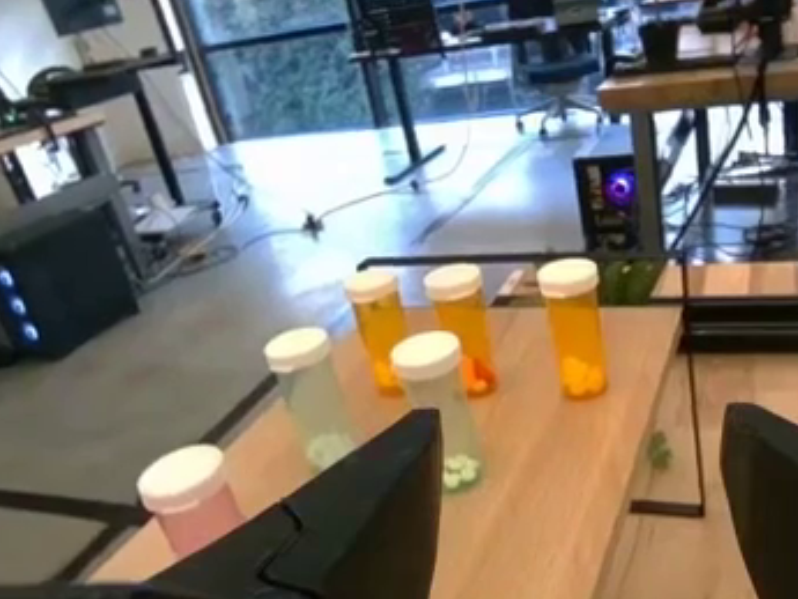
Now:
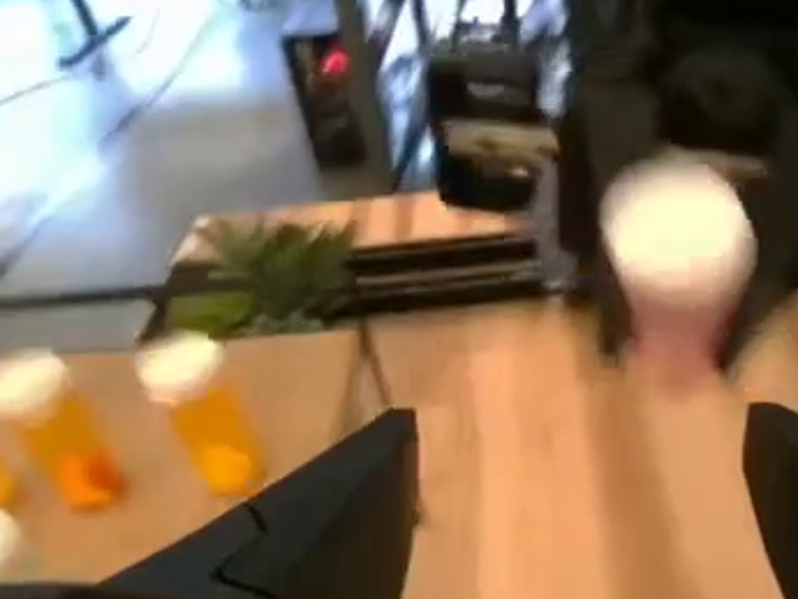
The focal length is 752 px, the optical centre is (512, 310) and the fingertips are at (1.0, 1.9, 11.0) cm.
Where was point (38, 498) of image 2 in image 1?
[429, 386]
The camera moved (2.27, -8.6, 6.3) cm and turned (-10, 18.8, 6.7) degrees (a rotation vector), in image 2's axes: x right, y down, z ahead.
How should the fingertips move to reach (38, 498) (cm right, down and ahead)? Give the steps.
In image 1: (429, 386)
Lens distortion: small
Without the rotation = (429, 386) rotated by (10, -18.8, -6.7) degrees = (163, 280)
Parallax in y = 280 − 498 = -218 px
Pixels from centre = 280 − 310 = -30 px
Depth = (focal length × move down − pixels from centre × move ahead) ÷ parallax = (752 × (-8.6) − (-30) × 6.3) ÷ (-218) = (-6467.2 − (-189)) ÷ (-218) = -6278.2 ÷ (-218) = 28.8 cm
Right of the camera ≈ -18.4 cm
Down from the camera ≈ 7.3 cm
Offset = (right, down, depth) − fingertips = (-18.4, 7.3, 28.8) − (1.0, 1.9, 11.0) = (-19.4, 5.4, 17.8) cm
Would the fingertips close on that exact spot? no
